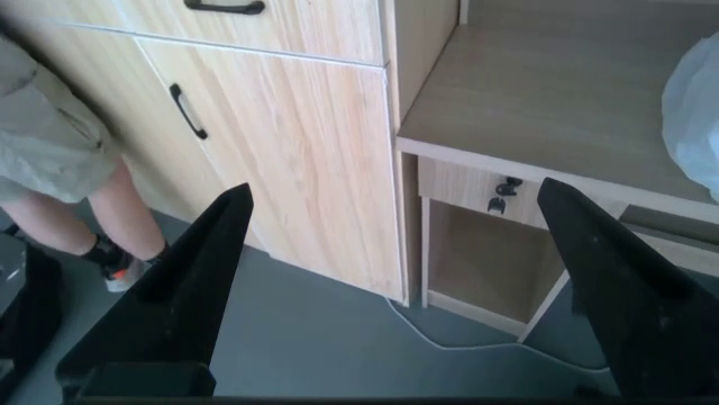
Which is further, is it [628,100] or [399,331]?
[399,331]

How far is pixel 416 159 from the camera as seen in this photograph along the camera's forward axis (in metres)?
0.62

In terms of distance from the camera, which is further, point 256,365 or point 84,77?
point 256,365

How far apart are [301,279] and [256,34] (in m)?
0.83

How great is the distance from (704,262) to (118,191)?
1.07m

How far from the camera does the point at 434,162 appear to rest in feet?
1.77

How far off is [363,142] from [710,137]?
1.311 ft

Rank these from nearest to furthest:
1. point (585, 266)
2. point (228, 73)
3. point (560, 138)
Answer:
point (585, 266), point (560, 138), point (228, 73)

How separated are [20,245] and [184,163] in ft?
2.17

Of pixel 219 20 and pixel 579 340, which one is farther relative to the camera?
pixel 579 340

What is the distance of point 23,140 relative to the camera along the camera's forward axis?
64.0 cm

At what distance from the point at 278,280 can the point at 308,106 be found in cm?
76.6

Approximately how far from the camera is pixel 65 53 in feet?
2.33

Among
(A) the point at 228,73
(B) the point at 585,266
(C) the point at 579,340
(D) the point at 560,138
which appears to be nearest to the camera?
(B) the point at 585,266

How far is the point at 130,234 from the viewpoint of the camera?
3.006 feet

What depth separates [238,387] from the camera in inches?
39.04

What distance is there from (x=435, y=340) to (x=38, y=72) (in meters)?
1.06

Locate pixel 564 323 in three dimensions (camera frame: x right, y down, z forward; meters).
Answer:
(0.572, 0.318, 1.001)

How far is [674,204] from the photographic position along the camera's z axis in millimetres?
407

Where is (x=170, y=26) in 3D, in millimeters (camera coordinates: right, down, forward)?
(-278, -269, 536)

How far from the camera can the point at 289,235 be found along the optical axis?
3.105 ft

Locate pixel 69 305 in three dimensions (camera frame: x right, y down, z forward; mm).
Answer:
(-955, 321, 1198)

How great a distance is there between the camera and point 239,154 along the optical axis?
2.406 ft
